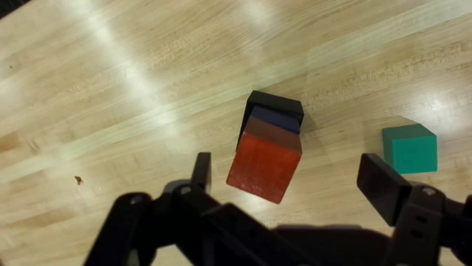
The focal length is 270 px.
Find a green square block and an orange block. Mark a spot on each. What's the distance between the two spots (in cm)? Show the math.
Green square block: pixel (410, 141), depth ≈ 30.6 cm
Orange block: pixel (267, 156), depth ≈ 21.4 cm
Difference across the image ≈ 17.2 cm
Depth difference = 30.6 − 21.4 = 9.2 cm
Distance = √(difference across the image² + depth difference²) = √(17.2² + 9.2²) = 19.5 cm
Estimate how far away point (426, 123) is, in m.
0.340
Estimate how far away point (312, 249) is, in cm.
8.4
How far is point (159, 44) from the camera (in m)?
0.378
